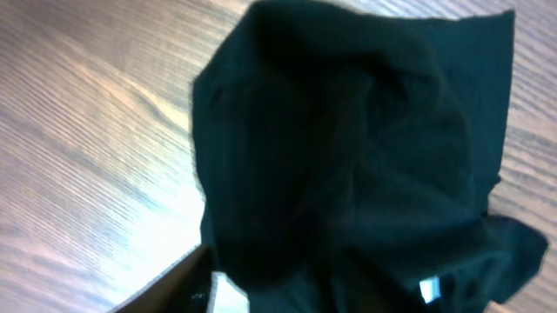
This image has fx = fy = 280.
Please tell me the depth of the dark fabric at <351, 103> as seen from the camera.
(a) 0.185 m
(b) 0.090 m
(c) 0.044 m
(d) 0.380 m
(a)
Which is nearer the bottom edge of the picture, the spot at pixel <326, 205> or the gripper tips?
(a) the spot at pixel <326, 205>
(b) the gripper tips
(b)
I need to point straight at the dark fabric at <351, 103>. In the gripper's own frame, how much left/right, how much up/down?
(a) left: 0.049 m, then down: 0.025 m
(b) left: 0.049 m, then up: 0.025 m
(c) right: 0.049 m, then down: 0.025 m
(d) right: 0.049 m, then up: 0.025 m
(d)
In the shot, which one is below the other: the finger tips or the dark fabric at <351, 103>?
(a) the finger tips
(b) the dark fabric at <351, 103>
(a)
